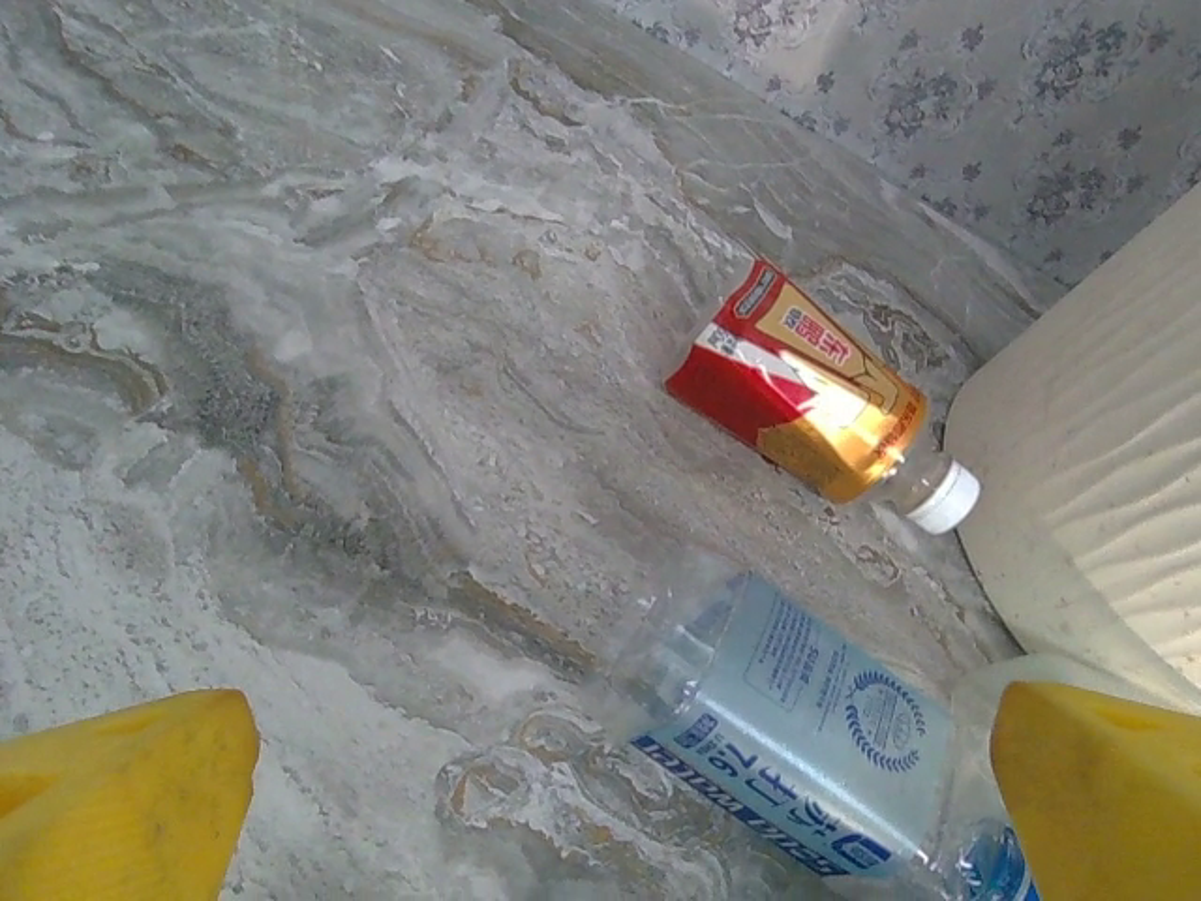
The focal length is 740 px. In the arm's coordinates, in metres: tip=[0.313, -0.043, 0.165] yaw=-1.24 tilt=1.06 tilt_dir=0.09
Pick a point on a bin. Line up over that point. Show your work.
Bin: pixel (1108, 488)
Going straight down, the gripper lands at: (421, 829)
Gap right in the picture ≈ 0.224 m
Gap up in the picture ≈ 0.114 m
Picture right, in the arm's axes = (cos(yaw), sin(yaw)) = (cos(-1.24), sin(-1.24)) = (0.325, -0.946)
Picture up, in the arm's axes = (-sin(yaw), cos(yaw)) = (0.946, 0.325)
Move = gap right * picture right + gap up * picture up = 0.224 * (0.325, -0.946) + 0.114 * (0.946, 0.325) = (0.181, -0.175) m
Goal = tip + move = (0.313, -0.043) + (0.181, -0.175) = (0.494, -0.218) m
Distance to move = sqrt(0.181^2 + (-0.175)^2) = 0.252 m
Lined up to begin with (within 0.02 m)? 0.252 >= 0.02, so no
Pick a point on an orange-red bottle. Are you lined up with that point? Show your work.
Orange-red bottle: pixel (807, 385)
Going straight down, the gripper lands at: (421, 829)
Gap right in the picture ≈ 0.115 m
Gap up in the picture ≈ 0.149 m
Picture right, in the arm's axes = (cos(yaw), sin(yaw)) = (cos(-1.24), sin(-1.24)) = (0.325, -0.946)
Picture up, in the arm's axes = (-sin(yaw), cos(yaw)) = (0.946, 0.325)
Move = gap right * picture right + gap up * picture up = 0.115 * (0.325, -0.946) + 0.149 * (0.946, 0.325) = (0.178, -0.060) m
Goal = tip + move = (0.313, -0.043) + (0.178, -0.060) = (0.491, -0.103) m
Distance to move = sqrt(0.178^2 + (-0.060)^2) = 0.188 m
Lined up (within 0.02 m)? 0.188 >= 0.02, so no
